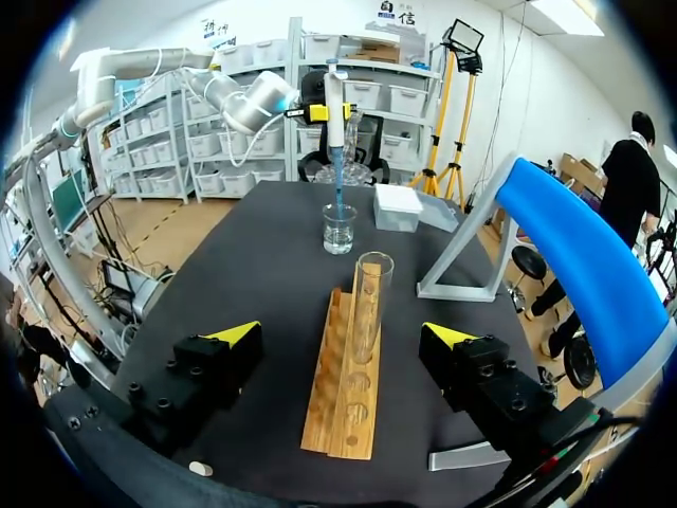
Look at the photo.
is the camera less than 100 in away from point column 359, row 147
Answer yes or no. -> yes
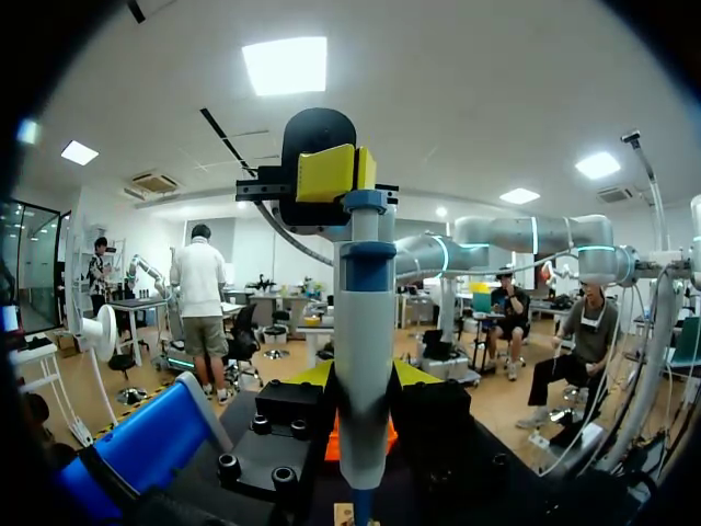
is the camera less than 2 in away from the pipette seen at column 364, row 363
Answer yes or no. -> no
